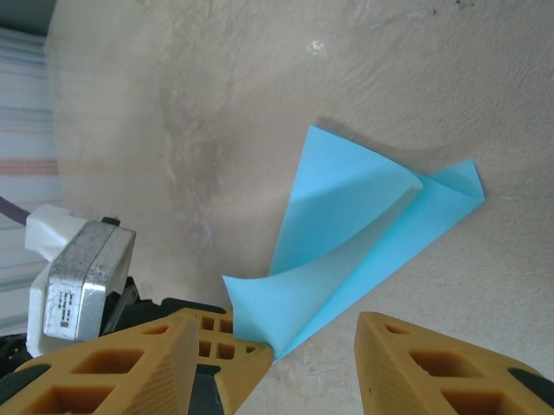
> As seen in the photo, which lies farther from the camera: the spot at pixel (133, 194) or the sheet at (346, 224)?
spot at pixel (133, 194)
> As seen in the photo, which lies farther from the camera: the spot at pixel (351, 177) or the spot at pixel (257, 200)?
spot at pixel (257, 200)
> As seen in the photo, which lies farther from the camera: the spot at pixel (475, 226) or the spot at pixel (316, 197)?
spot at pixel (316, 197)
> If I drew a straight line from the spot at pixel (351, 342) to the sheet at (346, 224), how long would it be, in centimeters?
5.8
